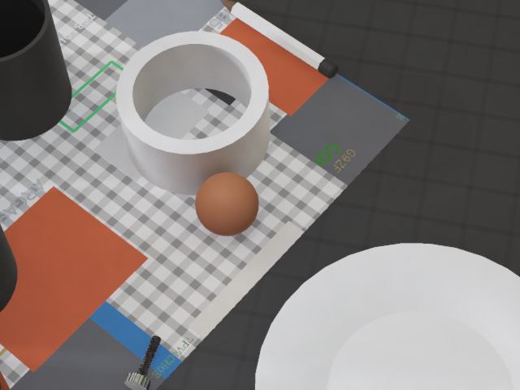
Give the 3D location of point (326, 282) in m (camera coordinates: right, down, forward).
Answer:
(0.040, 0.053, 0.721)

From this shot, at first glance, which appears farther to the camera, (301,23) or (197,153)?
(301,23)

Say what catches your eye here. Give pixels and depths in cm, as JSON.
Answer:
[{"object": "ball", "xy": [227, 204], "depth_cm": 72.4}]

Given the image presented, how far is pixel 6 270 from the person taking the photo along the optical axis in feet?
2.36

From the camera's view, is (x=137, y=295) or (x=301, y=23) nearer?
(x=137, y=295)

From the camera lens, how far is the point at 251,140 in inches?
29.51

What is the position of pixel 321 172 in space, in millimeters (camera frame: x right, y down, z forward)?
(40, -15, 778)

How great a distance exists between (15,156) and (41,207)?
0.149 ft

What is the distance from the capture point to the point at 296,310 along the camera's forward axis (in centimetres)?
71.2

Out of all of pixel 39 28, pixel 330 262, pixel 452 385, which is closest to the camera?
pixel 452 385

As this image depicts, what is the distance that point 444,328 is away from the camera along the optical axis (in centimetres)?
71.3

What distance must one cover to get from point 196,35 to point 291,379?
0.24 meters

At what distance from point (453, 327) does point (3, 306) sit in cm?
27.4

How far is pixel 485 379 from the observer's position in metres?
0.69

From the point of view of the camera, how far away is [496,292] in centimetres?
71.6

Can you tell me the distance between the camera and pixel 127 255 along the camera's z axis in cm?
75.0

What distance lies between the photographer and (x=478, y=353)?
2.308 ft

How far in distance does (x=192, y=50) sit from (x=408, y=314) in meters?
0.22
